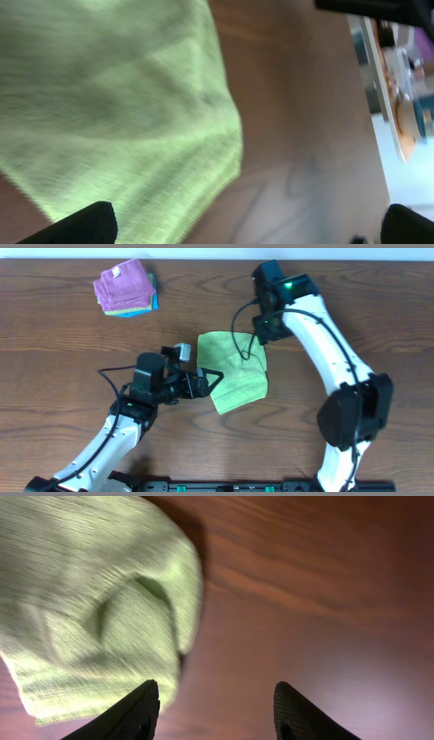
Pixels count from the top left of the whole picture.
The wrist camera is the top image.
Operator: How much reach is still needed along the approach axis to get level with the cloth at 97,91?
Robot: Roughly 0.121m.
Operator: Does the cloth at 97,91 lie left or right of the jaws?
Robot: Going by the photo, left.
